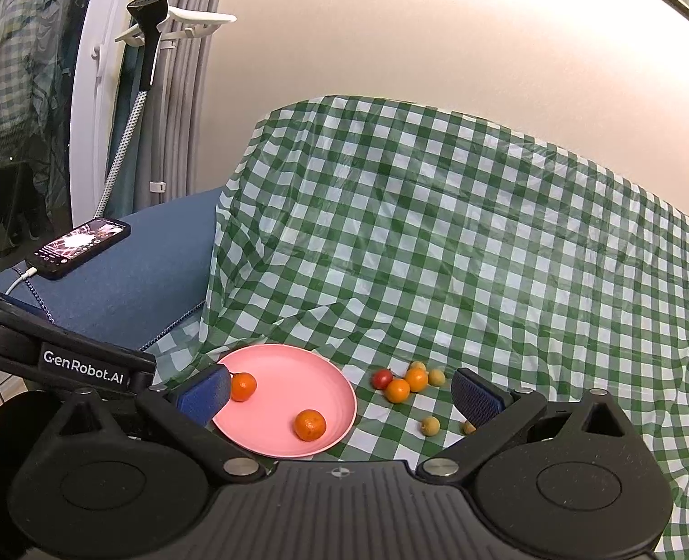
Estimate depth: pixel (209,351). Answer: Approximately 46.1 centimetres.
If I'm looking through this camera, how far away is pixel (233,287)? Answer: Approximately 60.0 centimetres.
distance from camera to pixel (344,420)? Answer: About 40.9 centimetres from the camera.
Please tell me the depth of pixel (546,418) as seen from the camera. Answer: Roughly 7.4 centimetres from the viewpoint.
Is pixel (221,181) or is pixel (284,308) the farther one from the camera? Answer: That would be pixel (221,181).
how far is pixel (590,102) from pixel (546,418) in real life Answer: I get 97.1 centimetres.
